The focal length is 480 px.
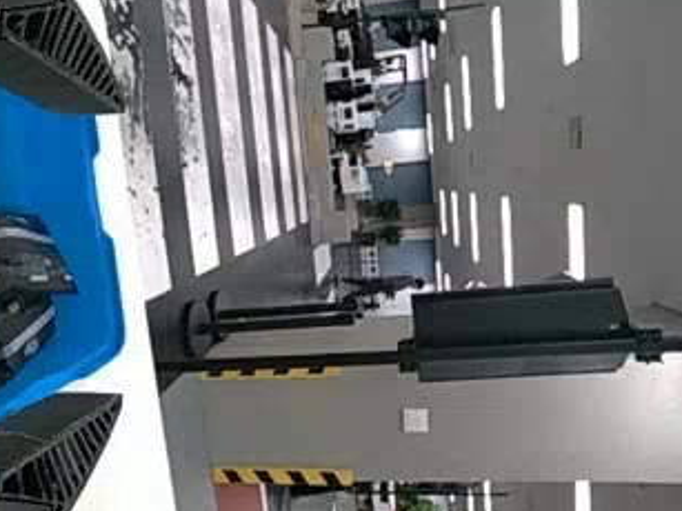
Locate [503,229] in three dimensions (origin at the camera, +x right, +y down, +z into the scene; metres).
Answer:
(2.155, -0.345, 6.652)

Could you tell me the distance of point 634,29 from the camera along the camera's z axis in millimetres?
3150

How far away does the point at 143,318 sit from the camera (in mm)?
656

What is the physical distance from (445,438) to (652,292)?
170.0 cm

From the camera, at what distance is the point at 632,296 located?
340.7cm

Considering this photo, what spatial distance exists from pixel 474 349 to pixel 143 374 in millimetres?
1291

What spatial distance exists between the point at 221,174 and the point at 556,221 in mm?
3247

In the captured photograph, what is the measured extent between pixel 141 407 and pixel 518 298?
1.45 m

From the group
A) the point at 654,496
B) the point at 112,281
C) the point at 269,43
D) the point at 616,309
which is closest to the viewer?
the point at 112,281

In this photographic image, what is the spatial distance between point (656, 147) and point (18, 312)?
346.4 centimetres

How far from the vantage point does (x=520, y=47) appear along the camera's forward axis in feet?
17.70

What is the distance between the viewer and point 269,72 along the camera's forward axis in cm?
481.8

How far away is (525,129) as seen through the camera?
17.959ft

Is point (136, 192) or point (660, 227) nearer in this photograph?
point (136, 192)

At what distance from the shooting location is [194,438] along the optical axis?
2.49 m

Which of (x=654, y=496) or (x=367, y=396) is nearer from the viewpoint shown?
(x=367, y=396)

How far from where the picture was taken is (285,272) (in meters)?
5.02

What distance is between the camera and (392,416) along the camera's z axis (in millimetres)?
2534

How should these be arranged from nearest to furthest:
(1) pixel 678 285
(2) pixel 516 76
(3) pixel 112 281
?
(3) pixel 112 281
(1) pixel 678 285
(2) pixel 516 76

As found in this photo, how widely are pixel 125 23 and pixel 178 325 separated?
147.2 cm

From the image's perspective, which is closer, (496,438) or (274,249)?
(496,438)

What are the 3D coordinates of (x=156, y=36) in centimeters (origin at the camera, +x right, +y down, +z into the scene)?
(-94.9, -112.7, 238.1)

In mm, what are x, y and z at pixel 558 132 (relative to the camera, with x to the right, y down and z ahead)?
(1967, -1126, 4534)
